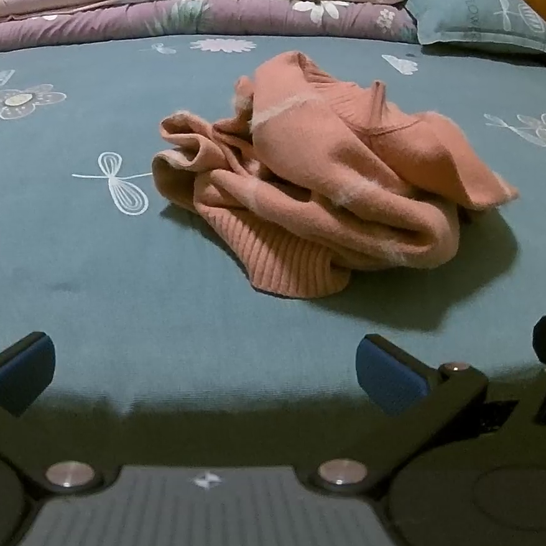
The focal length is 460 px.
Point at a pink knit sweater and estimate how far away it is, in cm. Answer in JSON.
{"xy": [320, 183], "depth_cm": 30.1}
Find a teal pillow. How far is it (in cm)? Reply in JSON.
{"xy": [476, 12], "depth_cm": 89.2}
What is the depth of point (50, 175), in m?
0.501
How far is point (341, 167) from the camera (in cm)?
29.9
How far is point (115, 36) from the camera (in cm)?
109.6
